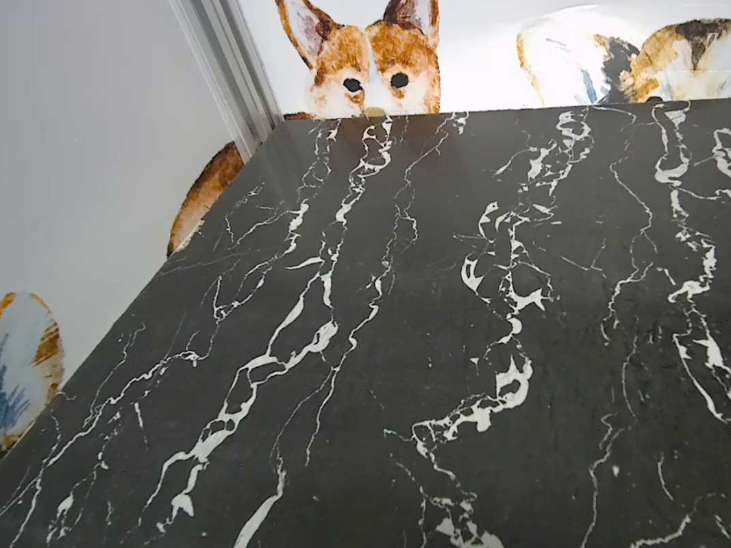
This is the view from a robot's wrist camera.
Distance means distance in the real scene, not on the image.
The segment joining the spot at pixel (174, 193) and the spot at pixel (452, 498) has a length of 0.352 meters.
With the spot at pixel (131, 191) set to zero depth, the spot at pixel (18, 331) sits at -0.073 meters.
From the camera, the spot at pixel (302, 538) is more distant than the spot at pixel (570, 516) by 0.028 meters.
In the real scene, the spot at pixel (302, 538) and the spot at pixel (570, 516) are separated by 0.104 meters, point to point.
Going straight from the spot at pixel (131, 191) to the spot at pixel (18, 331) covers 0.122 meters.
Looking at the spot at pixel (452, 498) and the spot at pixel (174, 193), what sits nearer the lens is the spot at pixel (452, 498).
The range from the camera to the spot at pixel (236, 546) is 0.188 meters.
